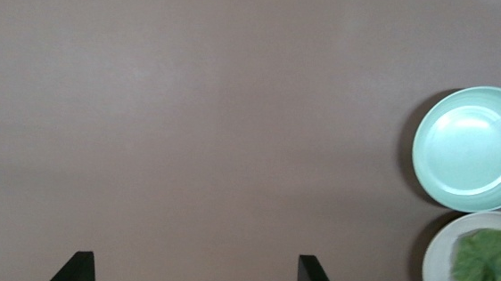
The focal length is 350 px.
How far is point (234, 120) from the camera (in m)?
0.578
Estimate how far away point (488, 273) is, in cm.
56.5
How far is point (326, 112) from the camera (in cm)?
56.7
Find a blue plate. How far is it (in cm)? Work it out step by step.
Position in the image: (456, 151)
Edge pixels: (456, 92), (456, 209)
Span in the image = 209 - 92 = 117 px
True span ~ 18.7 cm
Depth = focal length * true span / span in the image = 350 * 18.7 / 117 = 55.9 cm
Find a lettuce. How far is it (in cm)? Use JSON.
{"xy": [476, 270], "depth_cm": 56.5}
